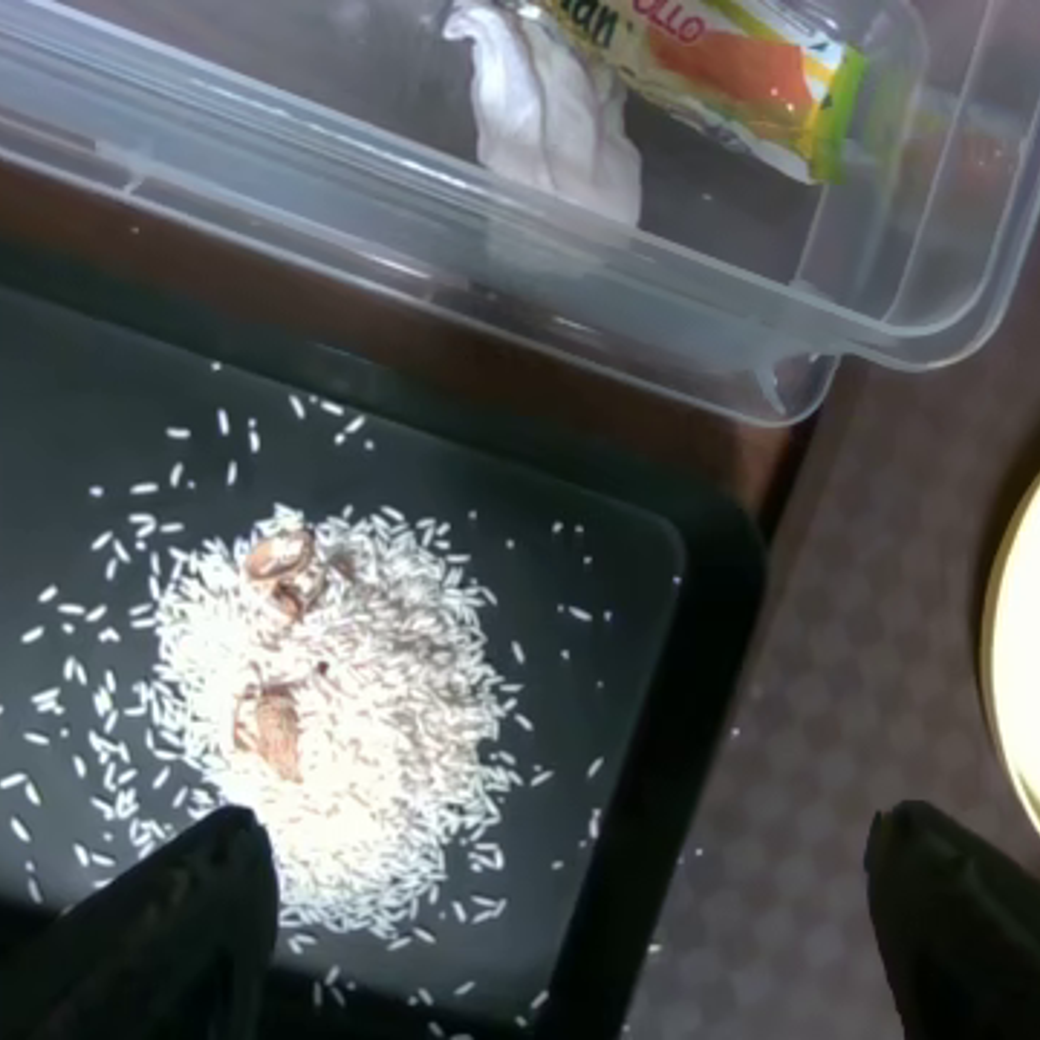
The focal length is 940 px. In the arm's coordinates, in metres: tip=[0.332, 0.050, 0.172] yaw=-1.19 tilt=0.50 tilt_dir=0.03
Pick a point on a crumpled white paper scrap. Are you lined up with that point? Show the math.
Crumpled white paper scrap: pixel (556, 117)
Where the gripper would land: (447, 646)
Gap right in the image: about 0.023 m
Gap up in the image: about 0.139 m
Image right, in the arm's axes = (cos(yaw), sin(yaw)) = (cos(-1.19), sin(-1.19)) = (0.372, -0.928)
Image up, in the arm's axes = (-sin(yaw), cos(yaw)) = (0.928, 0.372)
Move = gap right * image right + gap up * image up = 0.023 * (0.372, -0.928) + 0.139 * (0.928, 0.372) = (0.138, 0.030) m
Target = tip + move = (0.332, 0.050) + (0.138, 0.030) = (0.470, 0.080) m
Distance to move = sqrt(0.138^2 + 0.030^2) = 0.141 m
Lined up (within 0.02 m)? 0.141 >= 0.02, so no
